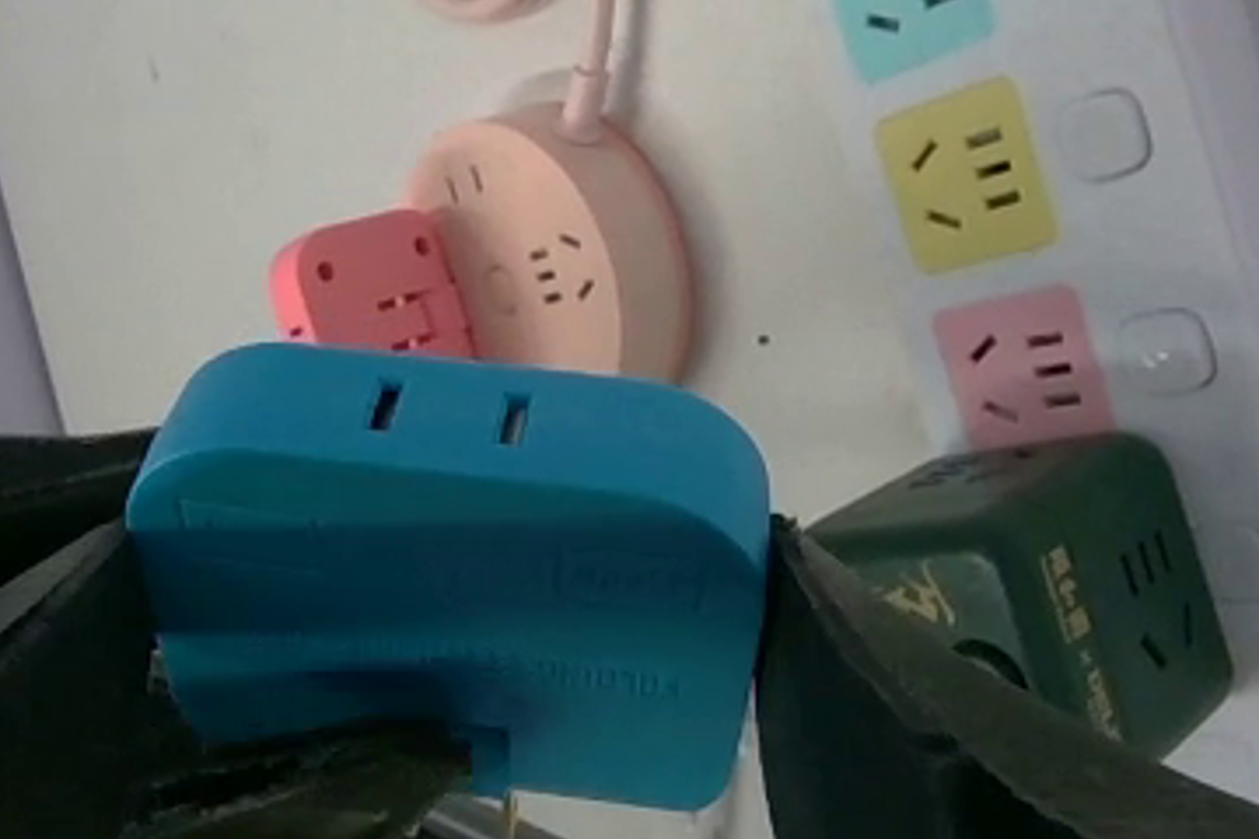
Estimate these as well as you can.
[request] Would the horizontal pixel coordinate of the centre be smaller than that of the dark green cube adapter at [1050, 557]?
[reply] yes
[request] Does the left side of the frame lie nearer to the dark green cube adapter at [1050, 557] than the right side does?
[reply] no
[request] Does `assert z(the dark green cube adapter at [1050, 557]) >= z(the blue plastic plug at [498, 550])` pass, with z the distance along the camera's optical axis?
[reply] yes
